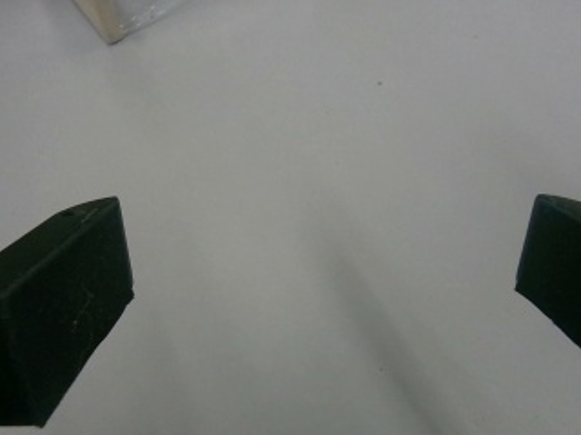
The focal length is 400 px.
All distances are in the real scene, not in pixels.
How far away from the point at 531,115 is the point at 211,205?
17.6cm

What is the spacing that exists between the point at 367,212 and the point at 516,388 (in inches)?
3.79

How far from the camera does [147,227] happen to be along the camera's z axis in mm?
203

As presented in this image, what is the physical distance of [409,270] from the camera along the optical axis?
18.0cm

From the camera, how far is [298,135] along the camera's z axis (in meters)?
0.217

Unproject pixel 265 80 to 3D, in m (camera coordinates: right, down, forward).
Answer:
(-0.014, -0.082, 0.236)

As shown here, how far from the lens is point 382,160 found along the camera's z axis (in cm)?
20.5

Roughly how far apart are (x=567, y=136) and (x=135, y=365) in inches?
9.38

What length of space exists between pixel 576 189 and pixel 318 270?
131mm

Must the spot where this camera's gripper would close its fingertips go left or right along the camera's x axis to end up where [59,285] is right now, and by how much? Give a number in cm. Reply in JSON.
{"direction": "left", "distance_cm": 4.9}

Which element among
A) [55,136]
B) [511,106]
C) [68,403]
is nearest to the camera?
[68,403]

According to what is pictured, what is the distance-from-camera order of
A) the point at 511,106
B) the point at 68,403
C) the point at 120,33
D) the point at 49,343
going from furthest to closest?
the point at 120,33 → the point at 511,106 → the point at 68,403 → the point at 49,343

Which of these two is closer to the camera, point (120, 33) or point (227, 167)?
point (227, 167)

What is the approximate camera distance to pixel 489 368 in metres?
0.160

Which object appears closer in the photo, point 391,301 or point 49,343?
point 49,343

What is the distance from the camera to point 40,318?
6.2 cm

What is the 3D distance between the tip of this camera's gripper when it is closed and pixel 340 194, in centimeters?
9.0

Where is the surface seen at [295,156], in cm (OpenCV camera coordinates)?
(0.3, -3.2, 21.1)

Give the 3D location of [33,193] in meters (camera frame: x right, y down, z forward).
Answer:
(-0.143, -0.014, 0.219)

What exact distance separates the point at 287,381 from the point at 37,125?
212 millimetres

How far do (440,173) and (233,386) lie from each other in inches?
5.55

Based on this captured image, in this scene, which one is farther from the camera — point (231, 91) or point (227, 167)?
point (231, 91)

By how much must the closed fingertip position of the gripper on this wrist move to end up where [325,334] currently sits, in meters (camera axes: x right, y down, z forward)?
(0.005, 0.043, 0.060)

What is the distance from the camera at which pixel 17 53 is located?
0.886 feet

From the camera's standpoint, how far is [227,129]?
0.223 meters

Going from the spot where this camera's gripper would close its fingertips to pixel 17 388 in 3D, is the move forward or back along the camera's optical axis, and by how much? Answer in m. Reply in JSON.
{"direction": "back", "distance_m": 0.054}

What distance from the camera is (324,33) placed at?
0.812 feet
